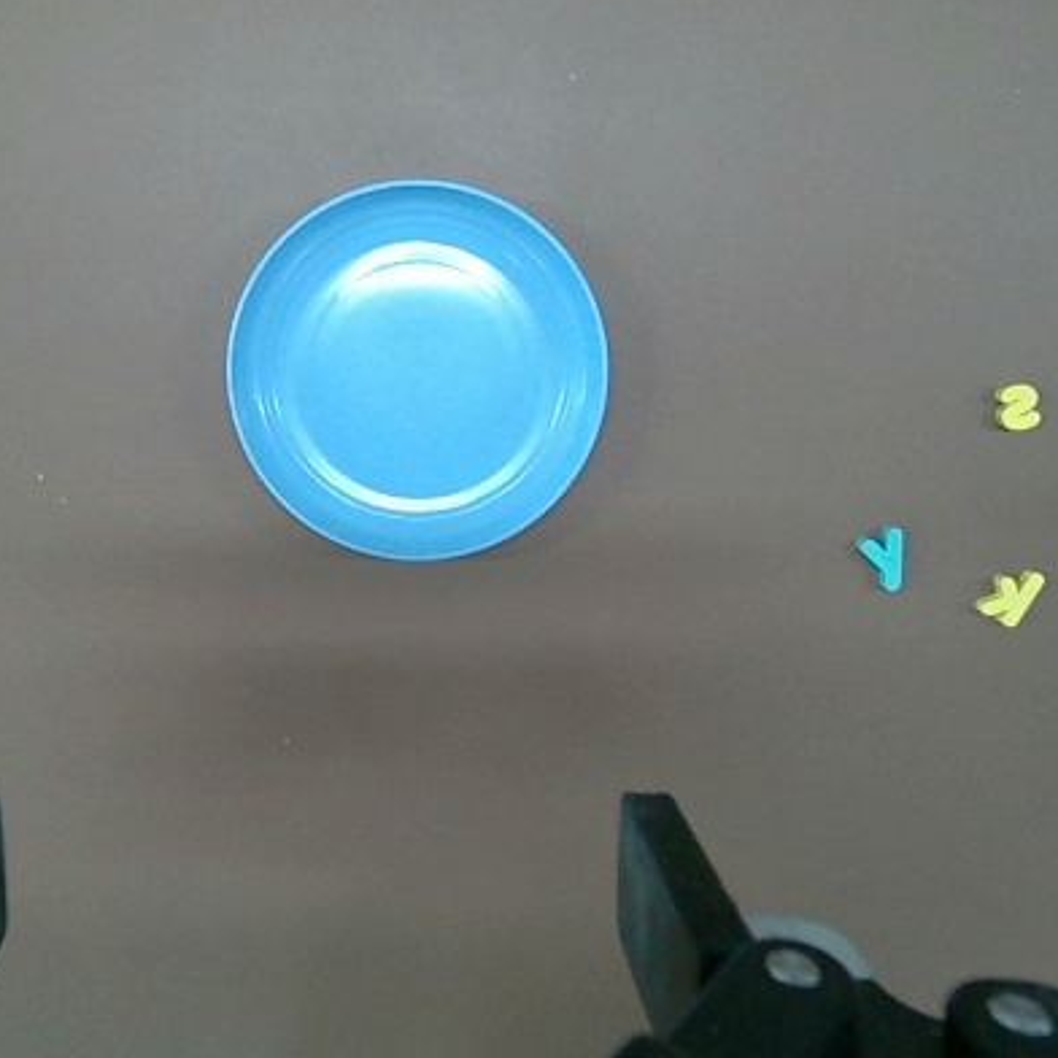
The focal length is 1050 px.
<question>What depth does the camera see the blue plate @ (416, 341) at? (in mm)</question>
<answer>560</answer>
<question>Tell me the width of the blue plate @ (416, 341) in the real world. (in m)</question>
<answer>0.196</answer>
